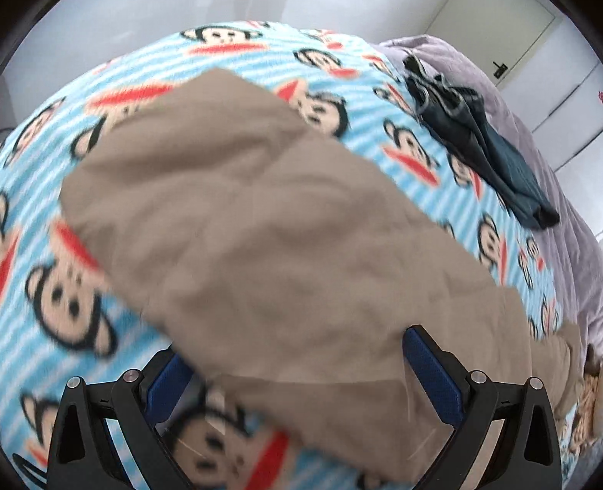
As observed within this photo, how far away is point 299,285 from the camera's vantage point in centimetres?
10.4

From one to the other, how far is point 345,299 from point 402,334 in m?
0.038

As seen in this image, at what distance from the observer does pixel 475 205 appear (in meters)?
0.176

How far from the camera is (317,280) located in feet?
0.352

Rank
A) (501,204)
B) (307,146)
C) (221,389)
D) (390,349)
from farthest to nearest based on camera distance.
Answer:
(501,204), (307,146), (390,349), (221,389)

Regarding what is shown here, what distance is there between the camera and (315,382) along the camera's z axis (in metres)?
0.093

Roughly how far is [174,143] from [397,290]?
0.468 ft

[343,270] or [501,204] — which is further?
[501,204]

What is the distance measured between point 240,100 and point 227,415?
0.174 metres

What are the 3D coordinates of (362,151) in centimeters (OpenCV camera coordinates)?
(4.3, -6.6, 15.4)

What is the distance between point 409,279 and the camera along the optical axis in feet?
0.404

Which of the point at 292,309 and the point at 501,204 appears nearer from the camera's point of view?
the point at 292,309

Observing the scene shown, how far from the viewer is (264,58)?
17.0cm

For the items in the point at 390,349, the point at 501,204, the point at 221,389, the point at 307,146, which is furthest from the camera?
the point at 501,204

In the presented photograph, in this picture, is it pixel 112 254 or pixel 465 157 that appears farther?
pixel 465 157

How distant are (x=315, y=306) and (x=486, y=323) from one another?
140 mm

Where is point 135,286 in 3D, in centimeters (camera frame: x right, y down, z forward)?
(-7.5, 1.8, 8.6)

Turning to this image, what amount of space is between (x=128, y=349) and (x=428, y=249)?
177 millimetres

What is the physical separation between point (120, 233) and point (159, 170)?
0.038 m

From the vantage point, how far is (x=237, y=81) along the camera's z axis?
0.139 meters

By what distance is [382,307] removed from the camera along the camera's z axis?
0.112 metres

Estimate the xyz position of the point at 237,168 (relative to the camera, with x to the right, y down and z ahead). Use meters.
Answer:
(-0.033, -0.040, 0.116)

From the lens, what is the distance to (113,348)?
7.6 centimetres
